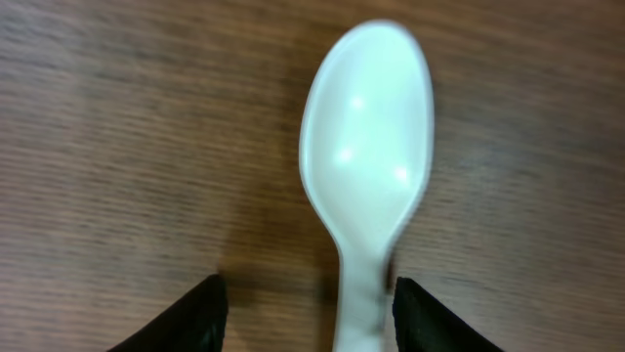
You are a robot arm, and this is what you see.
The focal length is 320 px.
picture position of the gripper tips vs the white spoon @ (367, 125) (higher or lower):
lower
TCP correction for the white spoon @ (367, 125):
16 millimeters right / 47 millimeters up
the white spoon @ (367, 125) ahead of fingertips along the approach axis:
13 millimeters
